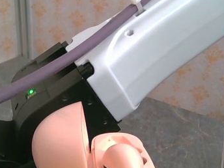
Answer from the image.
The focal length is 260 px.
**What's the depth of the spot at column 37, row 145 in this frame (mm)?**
72 millimeters

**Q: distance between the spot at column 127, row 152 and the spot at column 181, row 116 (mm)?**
648 millimeters

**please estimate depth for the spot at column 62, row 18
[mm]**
850 millimeters

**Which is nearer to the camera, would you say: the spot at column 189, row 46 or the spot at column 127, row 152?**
the spot at column 127, row 152

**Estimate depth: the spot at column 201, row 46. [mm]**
193 millimeters

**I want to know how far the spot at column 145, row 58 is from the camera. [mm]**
177 millimeters

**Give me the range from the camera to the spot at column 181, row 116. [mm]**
690 millimeters

